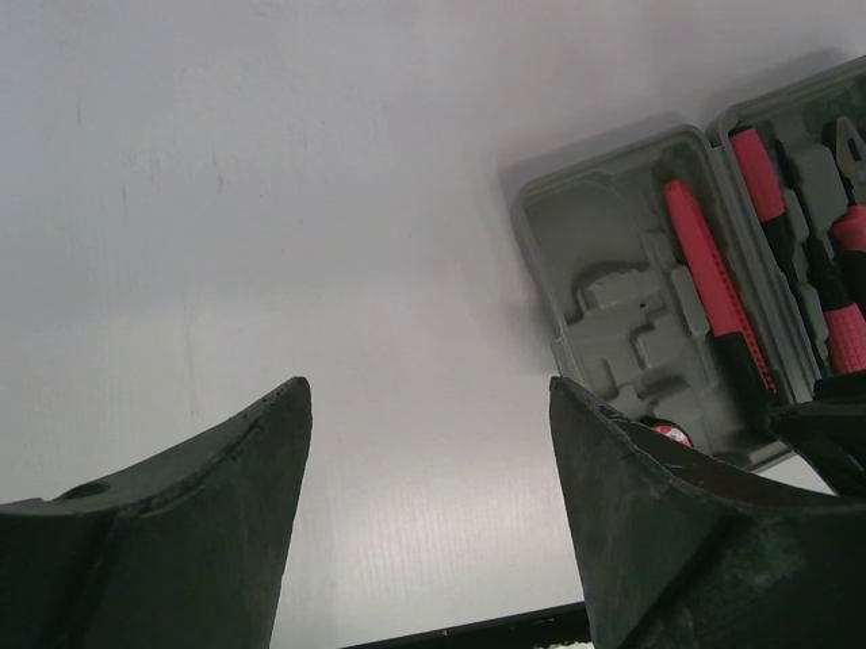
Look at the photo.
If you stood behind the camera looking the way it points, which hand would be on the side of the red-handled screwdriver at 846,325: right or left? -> right
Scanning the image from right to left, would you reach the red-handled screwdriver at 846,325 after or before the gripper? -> before
